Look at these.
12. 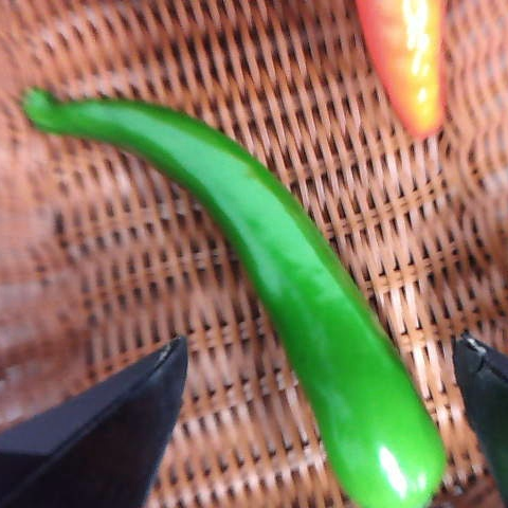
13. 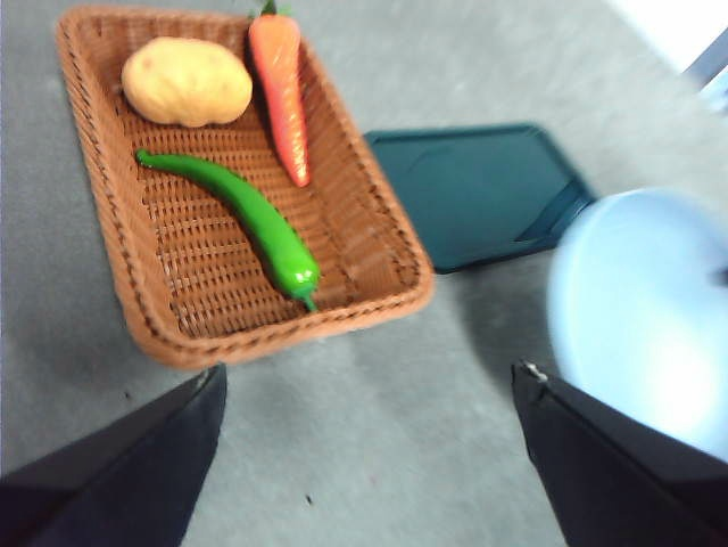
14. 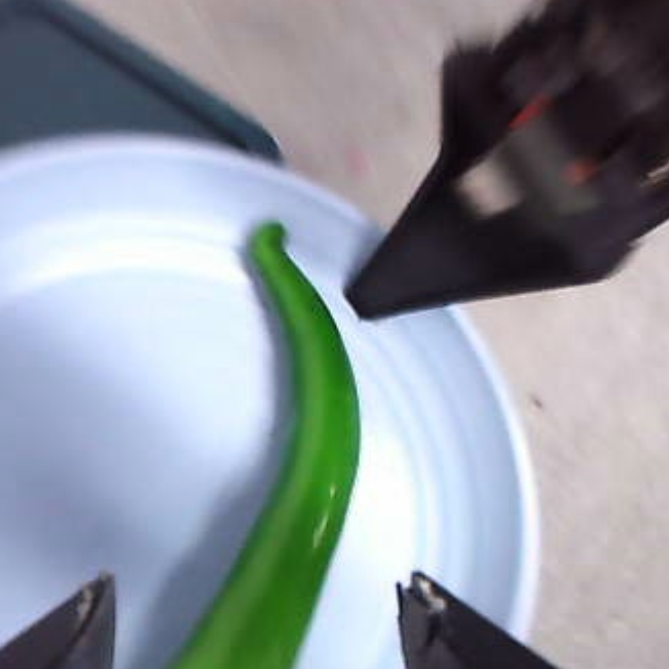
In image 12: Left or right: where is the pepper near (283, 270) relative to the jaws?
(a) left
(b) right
a
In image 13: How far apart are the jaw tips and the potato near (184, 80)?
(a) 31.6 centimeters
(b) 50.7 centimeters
a
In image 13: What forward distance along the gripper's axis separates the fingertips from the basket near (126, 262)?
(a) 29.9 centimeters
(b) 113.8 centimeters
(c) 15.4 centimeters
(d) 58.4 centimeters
c
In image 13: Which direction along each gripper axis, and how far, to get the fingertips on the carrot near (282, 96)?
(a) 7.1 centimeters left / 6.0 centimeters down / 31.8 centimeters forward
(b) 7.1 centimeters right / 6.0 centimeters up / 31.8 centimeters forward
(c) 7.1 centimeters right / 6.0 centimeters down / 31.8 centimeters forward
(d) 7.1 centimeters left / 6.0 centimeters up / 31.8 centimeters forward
d
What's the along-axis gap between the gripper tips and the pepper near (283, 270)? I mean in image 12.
0.6 centimeters
